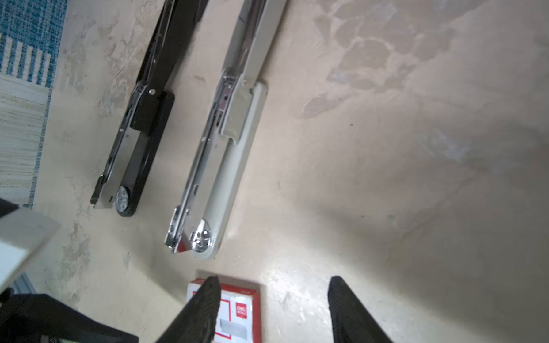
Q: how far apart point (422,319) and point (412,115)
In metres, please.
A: About 0.107 metres, straight-line.
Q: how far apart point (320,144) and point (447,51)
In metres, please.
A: About 0.084 metres, straight-line.
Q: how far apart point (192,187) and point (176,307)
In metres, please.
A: About 0.129 metres, straight-line.
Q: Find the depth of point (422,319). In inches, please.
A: That's 4.4 inches.
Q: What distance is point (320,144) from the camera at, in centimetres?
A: Roughly 14.7 centimetres from the viewpoint.
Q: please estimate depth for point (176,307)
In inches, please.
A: 8.1 inches, roughly.
